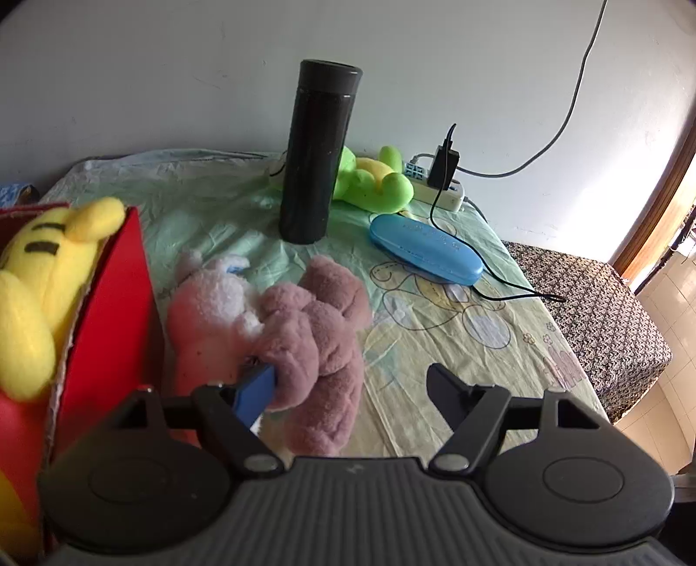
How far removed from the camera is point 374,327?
0.301 meters

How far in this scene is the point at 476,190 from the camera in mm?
676

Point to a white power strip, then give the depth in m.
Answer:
[448,193], 0.503 m

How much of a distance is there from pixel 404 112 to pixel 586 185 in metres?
0.590

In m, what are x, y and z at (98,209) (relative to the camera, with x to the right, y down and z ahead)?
(-0.111, -0.034, 0.102)

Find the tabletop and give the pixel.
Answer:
(456, 348)

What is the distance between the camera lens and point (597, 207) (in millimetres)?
781

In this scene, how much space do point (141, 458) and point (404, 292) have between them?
312mm

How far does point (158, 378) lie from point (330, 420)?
0.129 m

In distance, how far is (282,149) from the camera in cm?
52.7

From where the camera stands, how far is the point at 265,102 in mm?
459

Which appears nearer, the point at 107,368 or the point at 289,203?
the point at 107,368

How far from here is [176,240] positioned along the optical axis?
31.2 cm

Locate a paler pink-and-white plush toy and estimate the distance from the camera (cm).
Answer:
(204, 304), 18.6 cm

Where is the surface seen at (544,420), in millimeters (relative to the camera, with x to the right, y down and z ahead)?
(49, 35, 71)

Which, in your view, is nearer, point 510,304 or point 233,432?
point 233,432

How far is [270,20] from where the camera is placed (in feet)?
1.175

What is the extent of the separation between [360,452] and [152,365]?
157 mm

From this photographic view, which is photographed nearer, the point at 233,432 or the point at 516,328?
the point at 233,432

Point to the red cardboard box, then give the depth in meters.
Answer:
(108, 304), 0.114 meters

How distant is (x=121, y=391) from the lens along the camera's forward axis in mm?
123
